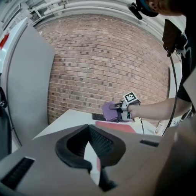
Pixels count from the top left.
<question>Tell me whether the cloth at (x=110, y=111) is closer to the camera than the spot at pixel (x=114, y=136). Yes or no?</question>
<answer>no</answer>
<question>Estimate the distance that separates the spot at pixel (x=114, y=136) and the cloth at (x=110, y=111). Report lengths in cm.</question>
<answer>roughly 33.7 cm</answer>
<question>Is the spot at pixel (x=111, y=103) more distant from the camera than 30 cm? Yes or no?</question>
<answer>yes</answer>
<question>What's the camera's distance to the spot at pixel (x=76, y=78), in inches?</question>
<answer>roughly 25.3 in</answer>
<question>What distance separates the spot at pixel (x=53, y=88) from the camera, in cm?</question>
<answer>roughly 62.5 cm</answer>
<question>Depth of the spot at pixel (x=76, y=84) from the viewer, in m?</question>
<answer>roughly 0.654 m</answer>
